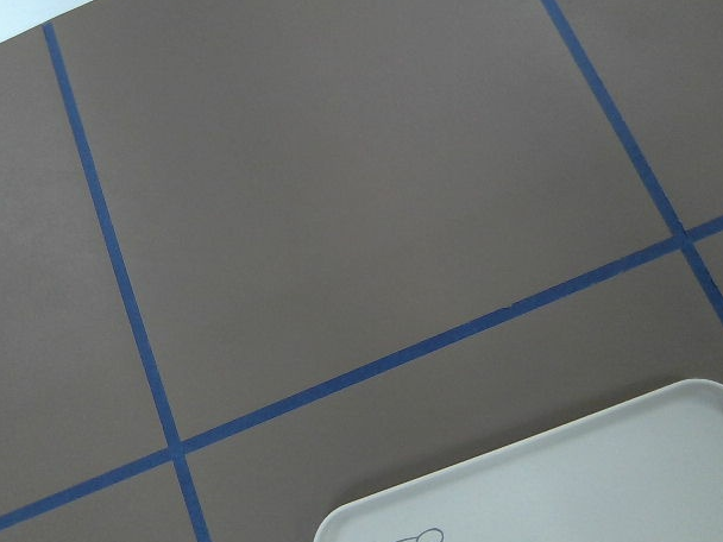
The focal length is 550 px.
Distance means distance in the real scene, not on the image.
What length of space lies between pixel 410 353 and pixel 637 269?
0.571 ft

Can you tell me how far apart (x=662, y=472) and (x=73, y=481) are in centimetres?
42.3

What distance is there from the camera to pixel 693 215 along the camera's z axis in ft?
1.316

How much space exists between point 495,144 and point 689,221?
150mm

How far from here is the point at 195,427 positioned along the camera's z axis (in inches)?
16.24

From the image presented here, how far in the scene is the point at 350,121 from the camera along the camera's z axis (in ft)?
1.472

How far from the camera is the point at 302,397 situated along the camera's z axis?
408 millimetres

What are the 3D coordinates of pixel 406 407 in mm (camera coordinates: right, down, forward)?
(32, 98, 398)

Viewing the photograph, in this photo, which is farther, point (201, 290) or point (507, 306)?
point (201, 290)

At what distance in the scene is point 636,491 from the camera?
36.7 centimetres

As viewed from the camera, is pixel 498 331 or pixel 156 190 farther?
pixel 156 190

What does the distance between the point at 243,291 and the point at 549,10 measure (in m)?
0.333

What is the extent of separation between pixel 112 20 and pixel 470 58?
31.9cm

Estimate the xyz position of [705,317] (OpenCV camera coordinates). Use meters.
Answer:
(0.241, 0.033, 0.386)

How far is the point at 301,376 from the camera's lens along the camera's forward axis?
411 mm

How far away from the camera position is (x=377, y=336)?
1.346 feet

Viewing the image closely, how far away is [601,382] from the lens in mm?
385

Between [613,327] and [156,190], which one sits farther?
[156,190]

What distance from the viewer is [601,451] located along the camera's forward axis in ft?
1.229

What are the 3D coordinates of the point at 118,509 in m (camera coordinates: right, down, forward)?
(-0.180, 0.177, 0.406)

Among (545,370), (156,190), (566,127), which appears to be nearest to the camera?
(545,370)

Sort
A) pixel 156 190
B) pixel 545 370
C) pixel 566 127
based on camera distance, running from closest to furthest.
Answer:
1. pixel 545 370
2. pixel 566 127
3. pixel 156 190

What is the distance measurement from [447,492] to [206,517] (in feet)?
0.573
